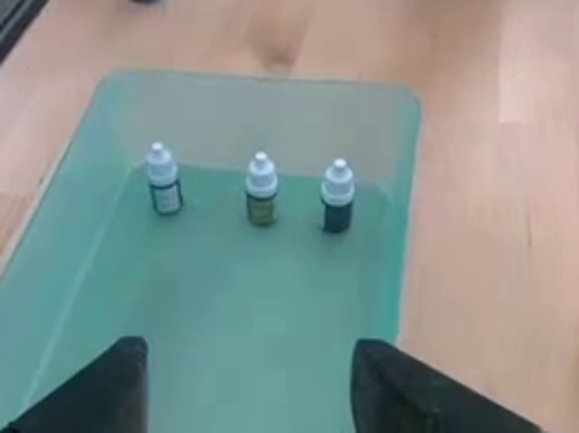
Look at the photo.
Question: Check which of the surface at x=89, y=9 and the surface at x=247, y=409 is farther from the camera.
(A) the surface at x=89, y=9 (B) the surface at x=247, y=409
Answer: (A)

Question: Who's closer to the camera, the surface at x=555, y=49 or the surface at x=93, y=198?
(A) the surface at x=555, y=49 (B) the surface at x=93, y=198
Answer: (B)

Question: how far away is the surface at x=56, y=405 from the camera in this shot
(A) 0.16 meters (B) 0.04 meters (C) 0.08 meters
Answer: (C)

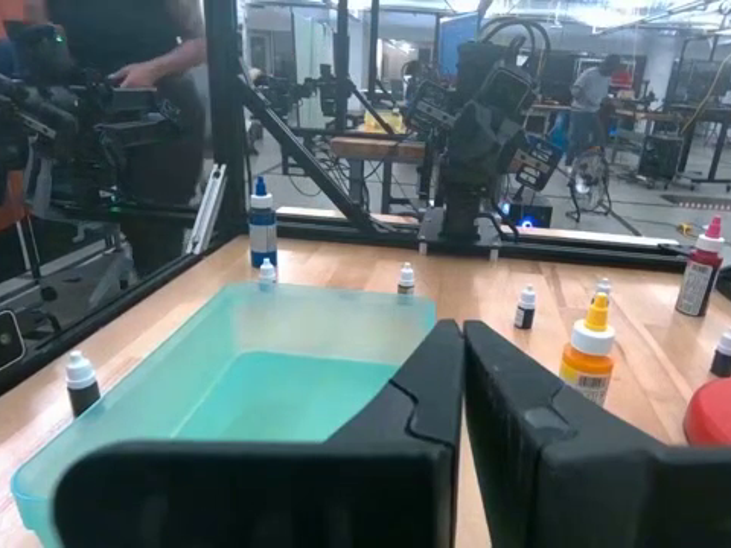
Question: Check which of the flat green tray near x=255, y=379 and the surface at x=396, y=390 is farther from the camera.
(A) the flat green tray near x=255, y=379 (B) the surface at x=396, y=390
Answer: (A)

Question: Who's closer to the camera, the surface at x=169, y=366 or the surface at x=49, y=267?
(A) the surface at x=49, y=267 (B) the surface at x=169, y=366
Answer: (B)

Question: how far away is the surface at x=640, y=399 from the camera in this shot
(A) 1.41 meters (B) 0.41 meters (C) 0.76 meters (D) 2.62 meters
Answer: (B)

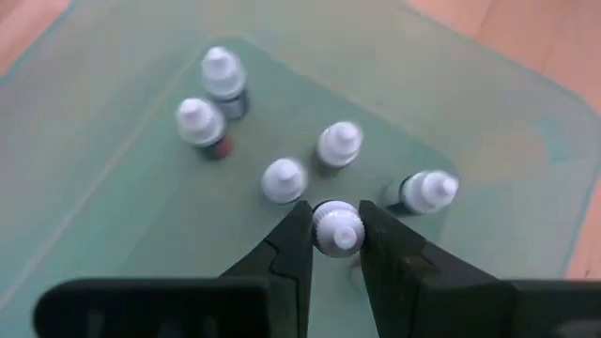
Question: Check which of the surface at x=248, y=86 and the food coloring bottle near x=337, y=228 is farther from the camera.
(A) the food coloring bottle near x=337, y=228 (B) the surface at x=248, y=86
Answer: (B)

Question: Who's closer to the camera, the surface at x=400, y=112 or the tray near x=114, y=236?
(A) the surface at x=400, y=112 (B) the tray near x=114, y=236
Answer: (B)

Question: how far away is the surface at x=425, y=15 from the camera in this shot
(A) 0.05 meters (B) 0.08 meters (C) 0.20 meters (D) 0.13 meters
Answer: (C)

